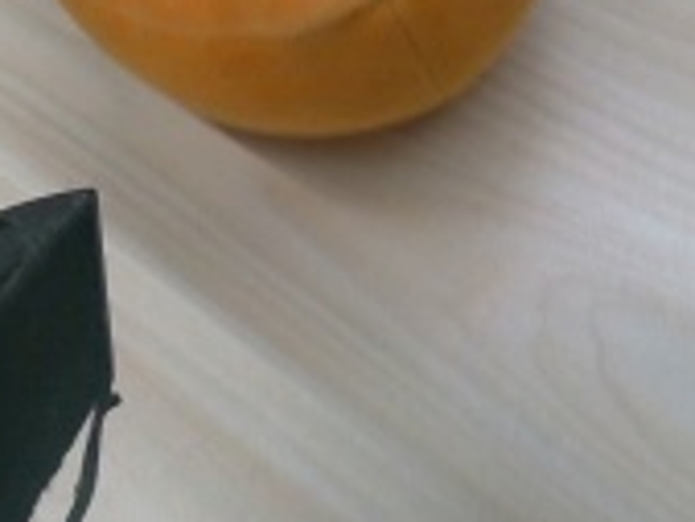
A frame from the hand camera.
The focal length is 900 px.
Tell me how far into the scene the surface at (55, 302) sits, measured from the camera. Measure in centimetres. Leave out the unit. 8.5
Does the camera see the surface at (158, 63) from a shorter distance than the surface at (462, 141)? yes
The surface at (18, 244) — depth in centimetres? Leave out the unit. 8.3
distance from camera to the surface at (380, 347) in centimetres? Leave out the unit. 20.8
How far apart, point to point, are the surface at (380, 347) and the surface at (462, 141) in centimetres? Leave out the unit. 5.8
Find the distance between the surface at (450, 121) and the camera. Measure in centimetres. Leave out the unit. 23.1
